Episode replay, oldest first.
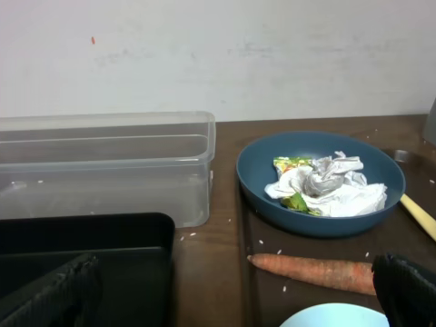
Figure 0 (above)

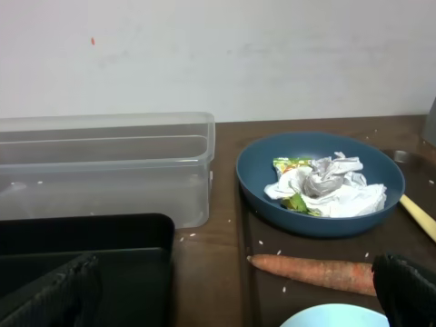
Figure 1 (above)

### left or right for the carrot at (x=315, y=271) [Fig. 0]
right

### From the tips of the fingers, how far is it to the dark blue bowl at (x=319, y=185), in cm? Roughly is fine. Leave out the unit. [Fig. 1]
26

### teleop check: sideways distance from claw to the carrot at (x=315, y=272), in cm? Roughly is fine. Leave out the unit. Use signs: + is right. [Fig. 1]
7

